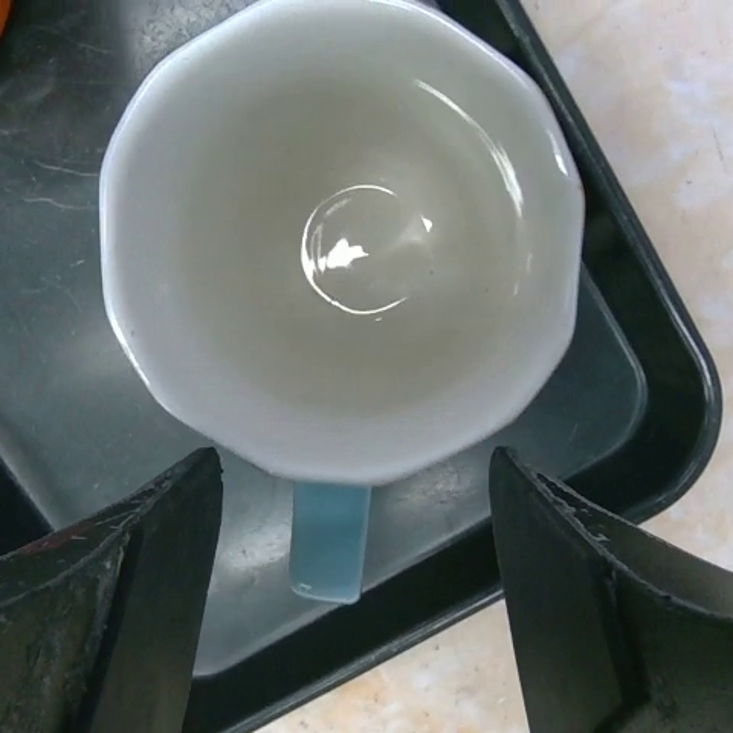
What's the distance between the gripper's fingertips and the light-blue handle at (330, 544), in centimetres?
2.3
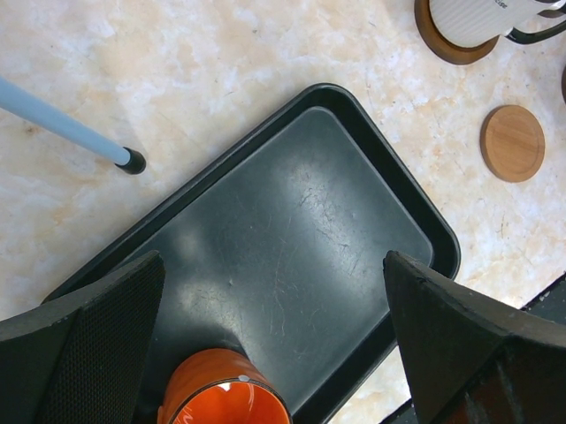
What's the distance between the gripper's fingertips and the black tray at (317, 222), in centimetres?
22.5
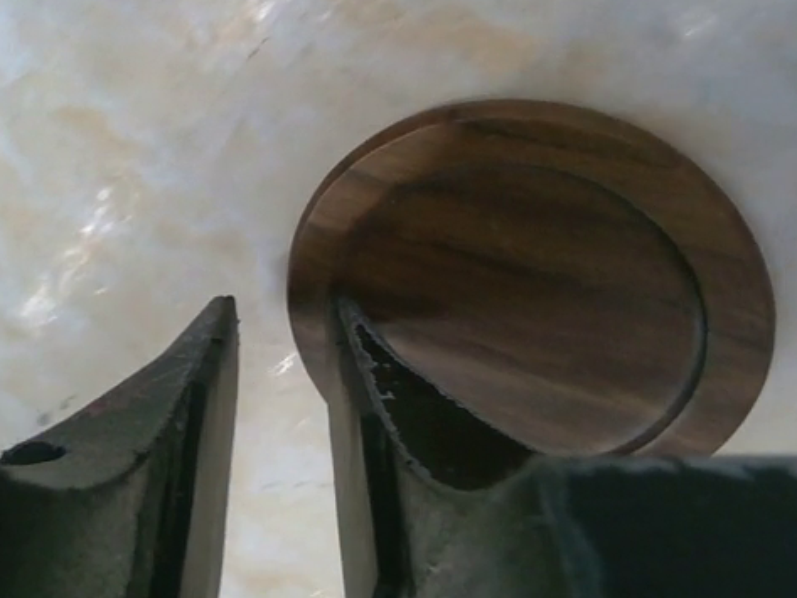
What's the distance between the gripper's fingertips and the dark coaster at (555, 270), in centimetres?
5.4
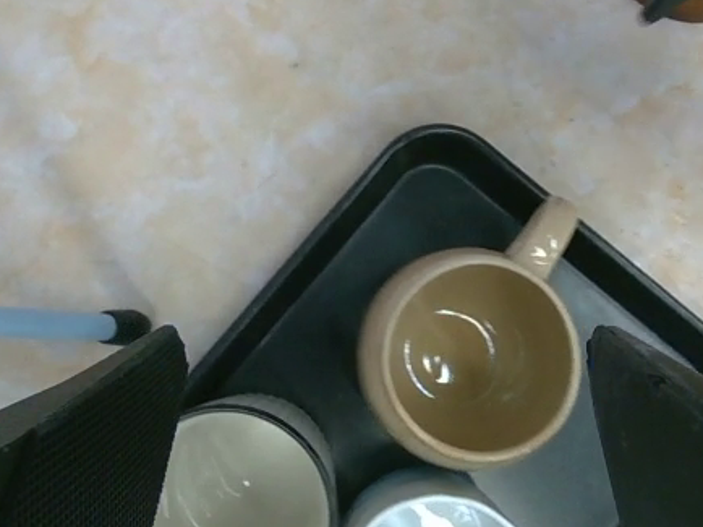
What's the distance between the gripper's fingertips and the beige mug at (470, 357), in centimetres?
19.5
